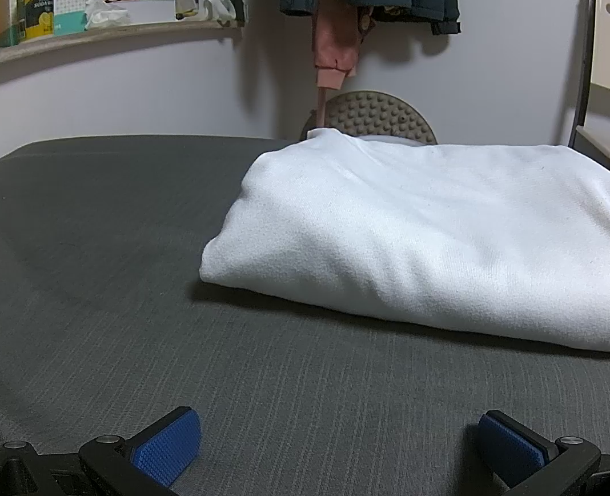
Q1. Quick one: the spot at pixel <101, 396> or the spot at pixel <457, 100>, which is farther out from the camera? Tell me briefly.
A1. The spot at pixel <457, 100>.

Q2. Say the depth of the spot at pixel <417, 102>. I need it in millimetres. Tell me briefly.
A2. Depth: 1361 mm.

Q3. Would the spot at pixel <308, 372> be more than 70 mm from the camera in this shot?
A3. yes

